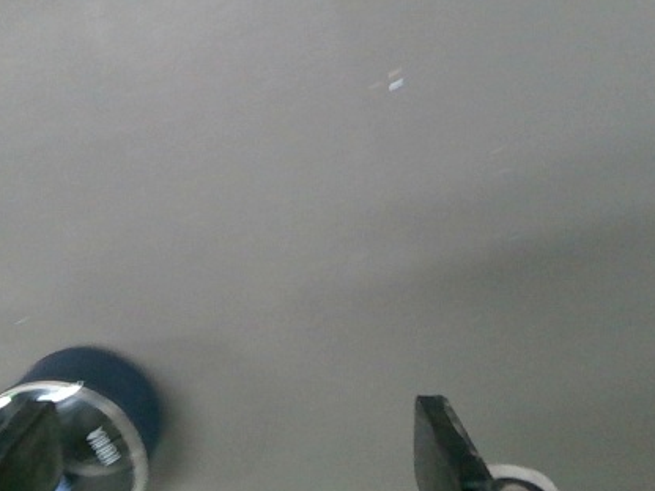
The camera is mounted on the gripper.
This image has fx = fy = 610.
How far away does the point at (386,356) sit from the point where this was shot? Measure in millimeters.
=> 630 mm.
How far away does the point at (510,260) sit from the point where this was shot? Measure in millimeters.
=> 600 mm.
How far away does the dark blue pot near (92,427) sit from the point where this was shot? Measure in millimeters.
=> 564 mm.
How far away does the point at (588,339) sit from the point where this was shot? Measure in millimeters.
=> 624 mm.
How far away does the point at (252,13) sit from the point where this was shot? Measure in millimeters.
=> 532 mm.
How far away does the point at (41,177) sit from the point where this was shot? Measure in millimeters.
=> 576 mm.
